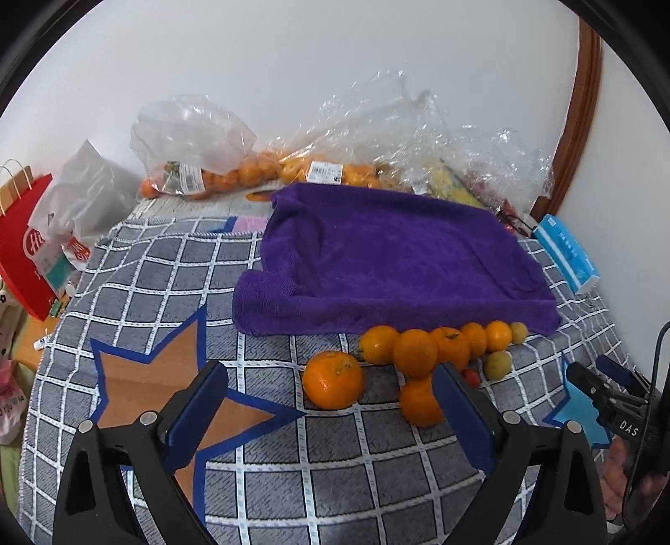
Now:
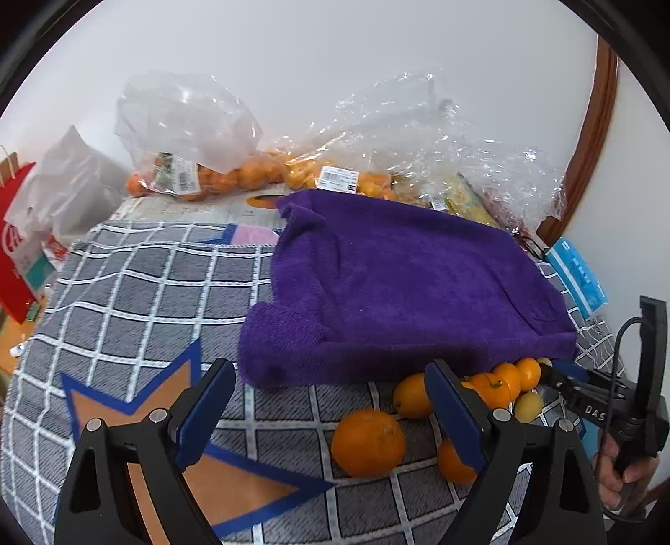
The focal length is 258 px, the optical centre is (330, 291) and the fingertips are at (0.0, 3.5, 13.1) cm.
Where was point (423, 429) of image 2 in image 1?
[388, 375]
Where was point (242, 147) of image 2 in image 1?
[235, 152]
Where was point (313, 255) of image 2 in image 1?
[295, 235]
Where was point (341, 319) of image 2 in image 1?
[317, 285]
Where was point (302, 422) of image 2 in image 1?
[282, 362]
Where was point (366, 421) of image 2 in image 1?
[328, 357]
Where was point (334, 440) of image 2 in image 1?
[304, 375]
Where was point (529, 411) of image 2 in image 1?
[498, 367]
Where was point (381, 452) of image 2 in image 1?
[340, 385]
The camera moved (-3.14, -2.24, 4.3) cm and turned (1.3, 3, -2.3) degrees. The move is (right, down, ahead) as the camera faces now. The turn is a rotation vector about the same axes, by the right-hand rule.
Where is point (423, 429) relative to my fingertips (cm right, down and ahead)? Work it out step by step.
In image 1: (388, 375)
Lens distortion: too large to triangulate
Estimated depth ≈ 15.0 cm
Right of the camera ≈ 6.4 cm
Down from the camera ≈ 9.4 cm
Offset = (right, down, depth) - fingertips = (6.4, 9.4, 15.0) - (0.0, 3.5, 13.1) = (6.4, 5.9, 1.9) cm
Is that point where the fingertips would close? no
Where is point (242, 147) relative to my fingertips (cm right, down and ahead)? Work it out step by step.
In image 1: (235, 152)
Lens distortion: too large to triangulate
Estimated depth ≈ 23.5 cm
Right of the camera ≈ -9.5 cm
Down from the camera ≈ -15.6 cm
Offset = (right, down, depth) - fingertips = (-9.5, -15.6, 23.5) - (0.0, 3.5, 13.1) = (-9.5, -19.1, 10.4) cm
Is that point where the fingertips would close? no
